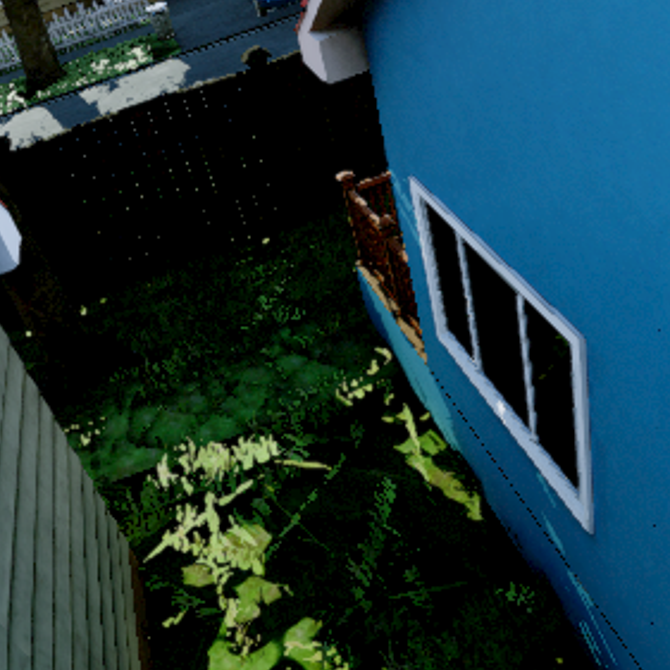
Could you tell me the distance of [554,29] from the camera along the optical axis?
9.15 ft

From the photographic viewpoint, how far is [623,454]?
363 centimetres

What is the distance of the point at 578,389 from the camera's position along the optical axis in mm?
3768

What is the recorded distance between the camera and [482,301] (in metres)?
4.79

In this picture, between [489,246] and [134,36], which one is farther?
[134,36]

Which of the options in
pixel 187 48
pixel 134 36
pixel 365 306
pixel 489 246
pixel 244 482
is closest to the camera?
pixel 489 246

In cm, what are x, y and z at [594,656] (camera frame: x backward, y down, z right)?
(-526, 209, 168)

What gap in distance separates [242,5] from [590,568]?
21457mm

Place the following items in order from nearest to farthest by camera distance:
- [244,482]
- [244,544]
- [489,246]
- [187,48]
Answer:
[489,246] < [244,544] < [244,482] < [187,48]

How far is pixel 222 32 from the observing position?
20.9 meters

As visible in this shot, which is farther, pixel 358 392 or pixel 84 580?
pixel 358 392

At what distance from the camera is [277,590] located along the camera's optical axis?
639cm

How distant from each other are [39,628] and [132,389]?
4909 millimetres

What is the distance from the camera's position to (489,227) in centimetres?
414

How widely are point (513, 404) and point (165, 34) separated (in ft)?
64.8

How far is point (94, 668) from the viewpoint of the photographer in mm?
4576

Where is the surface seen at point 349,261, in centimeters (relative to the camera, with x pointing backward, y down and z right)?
(-961, -95, 15)

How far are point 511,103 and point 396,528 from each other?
4.32m

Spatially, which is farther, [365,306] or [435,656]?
[365,306]

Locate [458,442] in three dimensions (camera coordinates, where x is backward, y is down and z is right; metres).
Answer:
(-6.73, 0.91, 1.04)

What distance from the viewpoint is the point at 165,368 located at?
344 inches

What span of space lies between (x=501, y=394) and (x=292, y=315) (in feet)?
14.2

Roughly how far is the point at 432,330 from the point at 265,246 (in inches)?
197
